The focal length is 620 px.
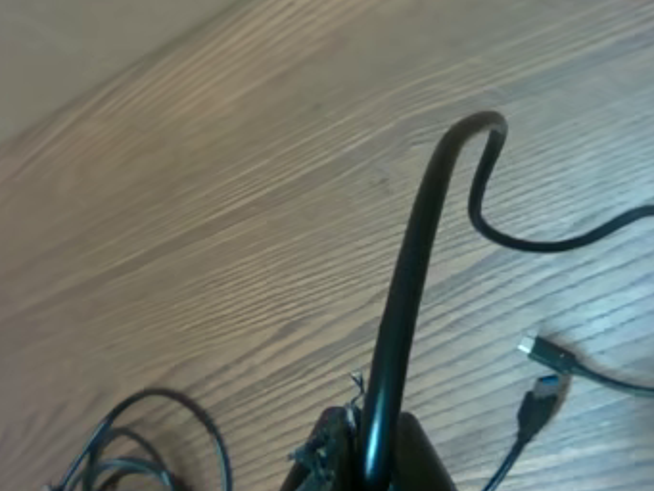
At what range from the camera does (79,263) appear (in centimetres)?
54.5

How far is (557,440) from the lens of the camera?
34.0cm

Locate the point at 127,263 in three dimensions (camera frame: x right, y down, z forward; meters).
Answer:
(-0.158, 0.014, 0.517)

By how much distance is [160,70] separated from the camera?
20.70 inches

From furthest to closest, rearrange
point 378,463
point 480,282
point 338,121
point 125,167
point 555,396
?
point 125,167
point 338,121
point 480,282
point 555,396
point 378,463

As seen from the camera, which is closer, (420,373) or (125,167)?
(420,373)

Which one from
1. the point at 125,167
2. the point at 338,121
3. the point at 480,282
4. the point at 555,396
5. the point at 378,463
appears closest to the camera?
the point at 378,463

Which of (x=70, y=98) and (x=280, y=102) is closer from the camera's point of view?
(x=280, y=102)

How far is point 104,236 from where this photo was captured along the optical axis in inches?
20.99

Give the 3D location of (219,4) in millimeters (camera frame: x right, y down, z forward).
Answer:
(-84, -192, 494)

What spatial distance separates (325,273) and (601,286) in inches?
7.00

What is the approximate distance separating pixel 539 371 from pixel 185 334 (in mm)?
261

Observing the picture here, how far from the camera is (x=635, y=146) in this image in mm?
335

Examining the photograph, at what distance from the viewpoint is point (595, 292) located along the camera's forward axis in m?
0.338

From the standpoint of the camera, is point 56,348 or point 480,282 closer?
point 480,282

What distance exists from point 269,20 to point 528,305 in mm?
290

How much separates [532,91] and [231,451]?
315mm

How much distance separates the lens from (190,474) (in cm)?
46.2

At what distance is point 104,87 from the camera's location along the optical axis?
556 mm

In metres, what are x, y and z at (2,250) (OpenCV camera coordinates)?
(-0.294, 0.003, 0.596)

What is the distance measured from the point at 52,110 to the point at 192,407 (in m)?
0.307

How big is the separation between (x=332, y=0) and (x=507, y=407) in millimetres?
305

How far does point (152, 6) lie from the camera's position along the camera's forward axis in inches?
18.89
